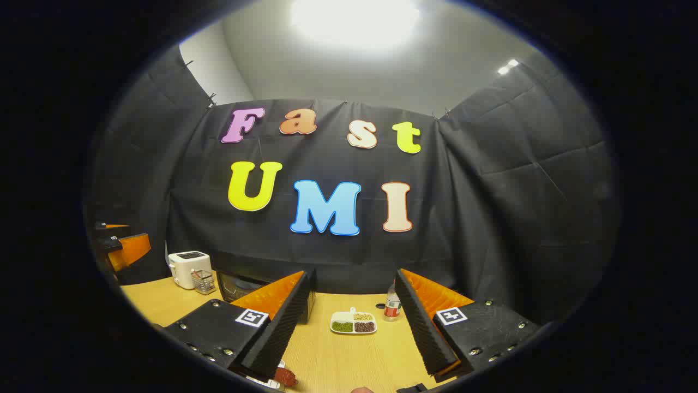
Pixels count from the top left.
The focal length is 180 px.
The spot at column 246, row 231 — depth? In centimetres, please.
~74.7 cm
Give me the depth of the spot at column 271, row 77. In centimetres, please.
~147.9 cm
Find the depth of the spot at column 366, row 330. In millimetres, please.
~387 mm
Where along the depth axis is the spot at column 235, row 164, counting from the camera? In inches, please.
~32.1 in
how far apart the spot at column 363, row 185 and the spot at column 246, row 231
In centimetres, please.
~65.0 cm
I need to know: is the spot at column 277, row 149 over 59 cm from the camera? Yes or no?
Yes
